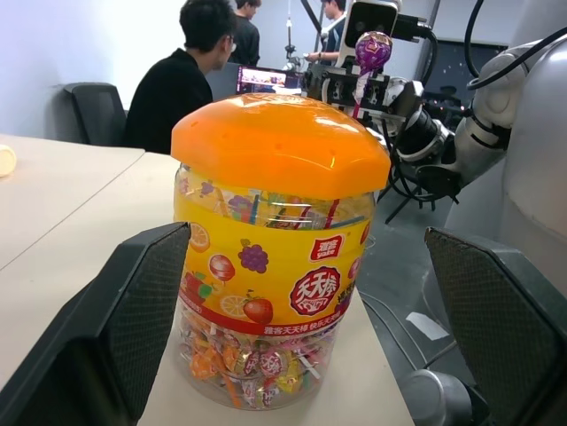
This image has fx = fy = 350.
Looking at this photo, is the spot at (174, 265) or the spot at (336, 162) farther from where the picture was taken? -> spot at (336, 162)
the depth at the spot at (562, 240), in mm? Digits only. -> 237
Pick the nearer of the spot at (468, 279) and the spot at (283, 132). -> spot at (468, 279)
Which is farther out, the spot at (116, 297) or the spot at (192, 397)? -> spot at (192, 397)
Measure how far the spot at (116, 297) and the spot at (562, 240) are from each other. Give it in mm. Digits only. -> 282
